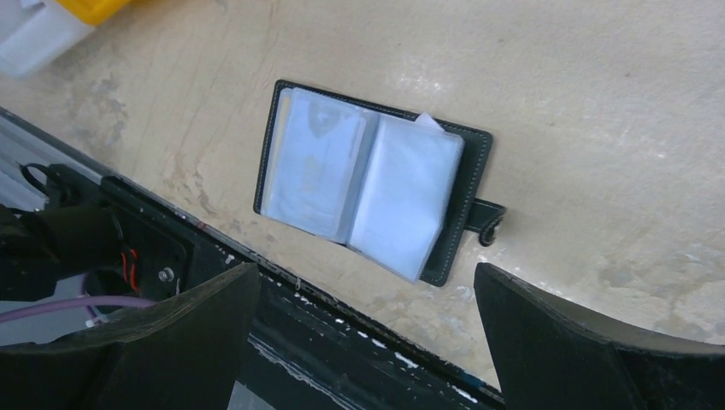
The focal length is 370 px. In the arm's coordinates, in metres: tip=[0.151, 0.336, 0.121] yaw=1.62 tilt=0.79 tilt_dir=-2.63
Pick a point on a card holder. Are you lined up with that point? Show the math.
Card holder: at (474, 213)
Going straight down, the gripper lands at: (426, 236)
Offset right in the image ~ 0.028 m
Offset up in the image ~ 0.013 m
Image right, in the arm's axes = (cos(yaw), sin(yaw)) = (cos(1.62), sin(1.62)) = (-0.049, 0.999)
Image up, in the arm's axes = (-sin(yaw), cos(yaw)) = (-0.999, -0.049)
Move = offset right * image right + offset up * image up = 0.028 * (-0.049, 0.999) + 0.013 * (-0.999, -0.049) = (-0.014, 0.027) m
New position = tip + move = (0.151, 0.336) + (-0.014, 0.027) = (0.137, 0.363) m
Distance to move = sqrt((-0.014)**2 + 0.027**2) = 0.030 m
Lined up (within 0.02 m)? 0.030 >= 0.02, so no
